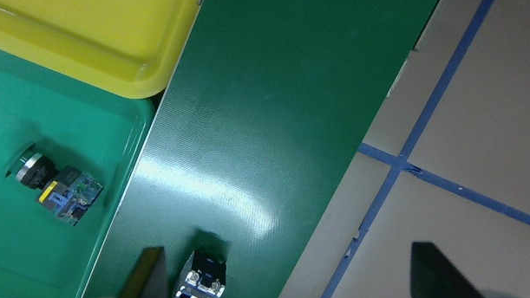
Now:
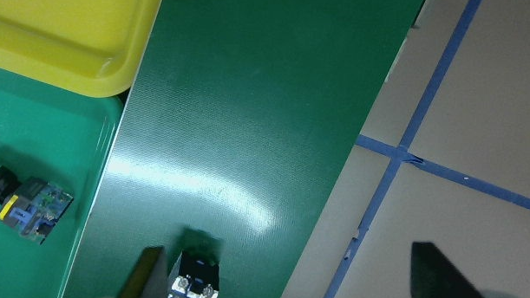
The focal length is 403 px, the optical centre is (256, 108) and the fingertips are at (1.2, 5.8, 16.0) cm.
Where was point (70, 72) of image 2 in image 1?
[109, 74]
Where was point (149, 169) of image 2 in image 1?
[170, 176]
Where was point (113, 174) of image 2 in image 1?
[139, 179]
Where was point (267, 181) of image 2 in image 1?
[272, 192]
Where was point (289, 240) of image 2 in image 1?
[289, 245]
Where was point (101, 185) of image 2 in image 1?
[129, 187]
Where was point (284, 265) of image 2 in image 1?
[284, 267]
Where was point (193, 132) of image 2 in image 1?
[210, 146]
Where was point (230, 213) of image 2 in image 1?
[238, 218]
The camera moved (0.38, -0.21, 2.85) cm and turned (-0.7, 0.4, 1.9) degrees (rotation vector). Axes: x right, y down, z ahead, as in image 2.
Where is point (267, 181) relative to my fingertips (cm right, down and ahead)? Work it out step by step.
Match in image 1: (272, 192)
Lens distortion: small
With the camera's turn undone = (272, 192) rotated by (0.7, -0.4, -1.9) degrees = (272, 186)
Parallax in x = 272 - 267 = 5 px, too small to triangulate
Depth ≈ 27.5 cm
Right of the camera = (x - centre x) * depth / focal length = (267 - 256) * 27.5 / 403 = 0.8 cm
Down from the camera = (y - centre y) * depth / focal length = (181 - 108) * 27.5 / 403 = 5.0 cm
Offset = (right, down, depth) - fingertips = (0.8, 5.0, 27.5) - (1.2, 5.8, 16.0) = (-0.4, -0.8, 11.5) cm
Between the fingers? no
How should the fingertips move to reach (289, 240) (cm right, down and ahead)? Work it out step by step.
Match in image 1: (289, 245)
Lens distortion: small
With the camera's turn undone = (289, 245) rotated by (0.7, -0.4, -1.9) degrees = (290, 238)
Parallax in y = 238 - 240 = -2 px, too small to triangulate
Depth ≈ 28.6 cm
Right of the camera = (x - centre x) * depth / focal length = (289 - 256) * 28.6 / 403 = 2.3 cm
Down from the camera = (y - centre y) * depth / focal length = (240 - 108) * 28.6 / 403 = 9.4 cm
Offset = (right, down, depth) - fingertips = (2.3, 9.4, 28.6) - (1.2, 5.8, 16.0) = (1.1, 3.6, 12.6) cm
Between the fingers? no
